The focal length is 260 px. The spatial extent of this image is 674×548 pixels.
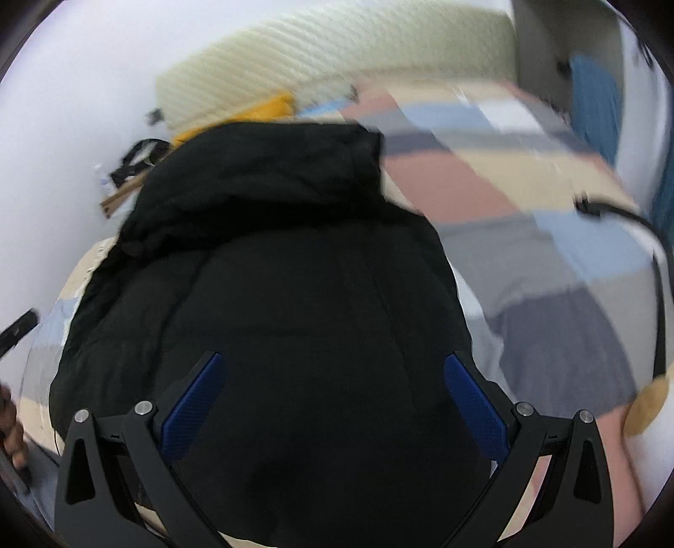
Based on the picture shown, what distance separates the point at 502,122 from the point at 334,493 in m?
0.894

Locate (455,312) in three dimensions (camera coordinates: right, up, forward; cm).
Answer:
(9.7, -2.7, 19.0)

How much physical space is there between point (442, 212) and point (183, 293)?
14.00 inches

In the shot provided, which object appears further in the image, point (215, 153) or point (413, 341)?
point (215, 153)

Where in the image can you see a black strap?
(643,221)

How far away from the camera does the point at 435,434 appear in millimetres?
128

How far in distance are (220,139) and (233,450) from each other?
35.3 centimetres

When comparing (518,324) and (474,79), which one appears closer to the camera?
(518,324)

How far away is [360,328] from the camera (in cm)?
19.8

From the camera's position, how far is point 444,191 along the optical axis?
38.0cm

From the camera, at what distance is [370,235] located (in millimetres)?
283

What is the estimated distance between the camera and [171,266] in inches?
12.44

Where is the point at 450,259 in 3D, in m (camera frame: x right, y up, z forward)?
(0.135, 0.021, 0.278)

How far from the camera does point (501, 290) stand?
0.236m

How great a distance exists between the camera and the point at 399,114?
0.640 metres

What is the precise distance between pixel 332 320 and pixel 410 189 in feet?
0.953

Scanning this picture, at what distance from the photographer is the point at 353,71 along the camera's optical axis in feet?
2.730

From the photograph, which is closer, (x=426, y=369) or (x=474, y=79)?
(x=426, y=369)
